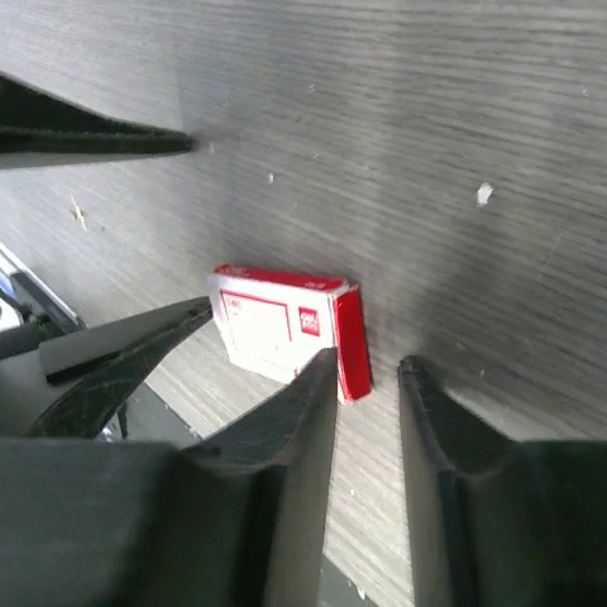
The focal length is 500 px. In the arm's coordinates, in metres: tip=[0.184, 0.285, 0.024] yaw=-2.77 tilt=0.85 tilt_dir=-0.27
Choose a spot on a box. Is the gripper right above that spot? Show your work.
Box: pixel (275, 316)
Where the gripper would land: (387, 351)
Error right in the picture ≈ -0.040 m
Error up in the picture ≈ 0.003 m
Picture right, in the arm's axes = (cos(yaw), sin(yaw)) = (cos(-2.77), sin(-2.77)) = (-0.932, -0.363)
Picture up, in the arm's axes = (-sin(yaw), cos(yaw)) = (0.363, -0.932)
Move = error right × picture right + error up × picture up = -0.040 × (-0.932, -0.363) + 0.003 × (0.363, -0.932) = (0.038, 0.012) m
Goal = tip + move = (0.184, 0.285) + (0.038, 0.012) = (0.222, 0.297) m
Distance to move = √(0.038² + 0.012²) = 0.040 m
Lined up (within 0.02 m)? 0.040 ≥ 0.02, so no
